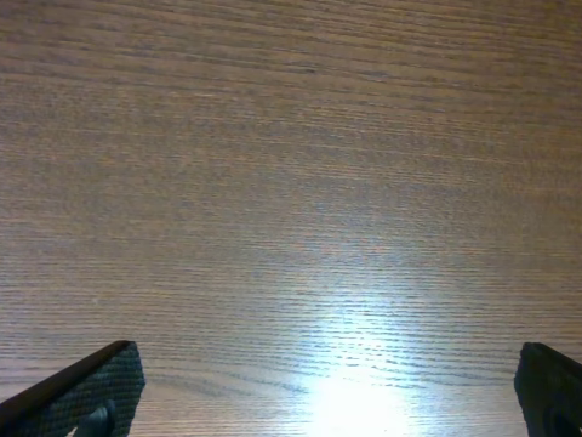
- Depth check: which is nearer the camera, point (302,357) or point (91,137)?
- Point (91,137).
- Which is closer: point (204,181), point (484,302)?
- Point (204,181).
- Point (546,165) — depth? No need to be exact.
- 207 mm.
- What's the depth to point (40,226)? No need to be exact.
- 200 mm.
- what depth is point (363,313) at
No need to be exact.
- 227 mm.
